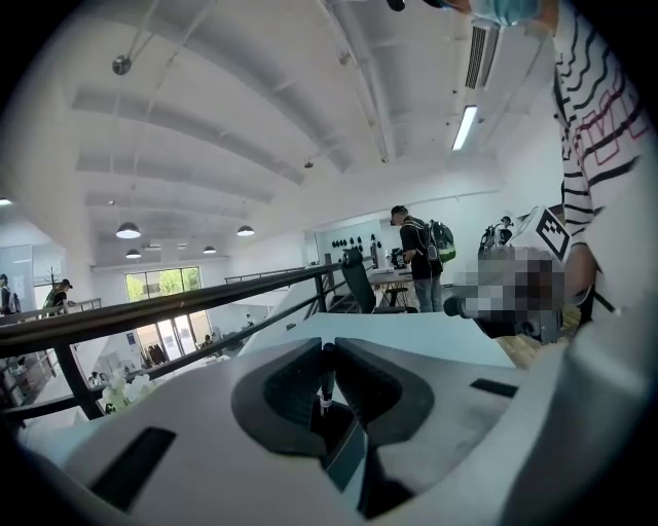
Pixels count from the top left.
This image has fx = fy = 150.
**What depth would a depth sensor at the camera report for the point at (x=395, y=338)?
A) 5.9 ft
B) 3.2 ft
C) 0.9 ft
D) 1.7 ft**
D) 1.7 ft

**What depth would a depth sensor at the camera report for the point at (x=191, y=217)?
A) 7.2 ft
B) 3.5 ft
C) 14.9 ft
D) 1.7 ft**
C) 14.9 ft

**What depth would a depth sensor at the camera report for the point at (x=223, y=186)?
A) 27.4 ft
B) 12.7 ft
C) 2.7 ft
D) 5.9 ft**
B) 12.7 ft

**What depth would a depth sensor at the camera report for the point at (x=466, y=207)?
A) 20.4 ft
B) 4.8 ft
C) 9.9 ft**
C) 9.9 ft

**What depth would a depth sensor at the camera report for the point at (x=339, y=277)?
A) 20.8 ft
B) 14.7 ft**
B) 14.7 ft

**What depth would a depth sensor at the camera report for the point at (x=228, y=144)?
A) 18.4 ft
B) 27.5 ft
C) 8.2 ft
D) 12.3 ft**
C) 8.2 ft

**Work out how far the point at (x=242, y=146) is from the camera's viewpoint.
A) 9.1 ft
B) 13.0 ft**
A) 9.1 ft

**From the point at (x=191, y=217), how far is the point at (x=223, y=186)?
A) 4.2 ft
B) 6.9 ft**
B) 6.9 ft

